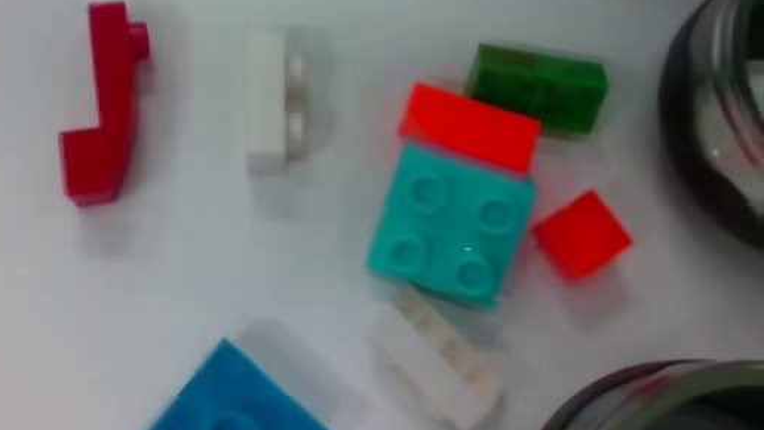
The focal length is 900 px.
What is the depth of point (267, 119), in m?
0.22
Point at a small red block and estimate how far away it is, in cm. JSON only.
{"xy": [580, 236], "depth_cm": 21.5}
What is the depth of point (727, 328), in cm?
22.0
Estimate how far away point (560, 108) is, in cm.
22.4
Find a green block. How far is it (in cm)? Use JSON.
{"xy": [561, 91], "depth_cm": 22.1}
